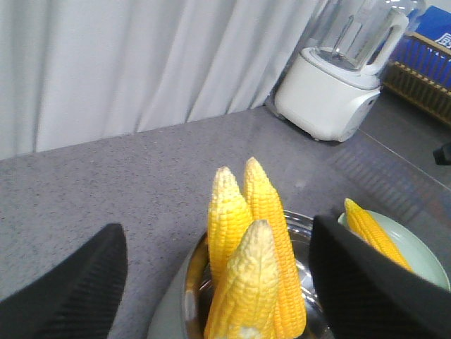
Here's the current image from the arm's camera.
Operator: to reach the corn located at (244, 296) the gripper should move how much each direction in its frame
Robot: 1.9 cm right / 10.5 cm down / 8.5 cm forward
